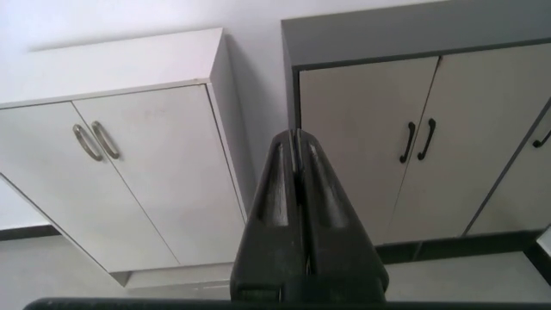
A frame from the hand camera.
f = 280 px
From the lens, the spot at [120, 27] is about 738 millimeters away.
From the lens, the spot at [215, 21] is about 741 millimeters away.
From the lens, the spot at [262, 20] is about 745 millimeters away.
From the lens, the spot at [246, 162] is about 915 millimeters away.
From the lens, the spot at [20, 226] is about 1253 millimeters away.
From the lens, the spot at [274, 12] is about 734 millimeters away.
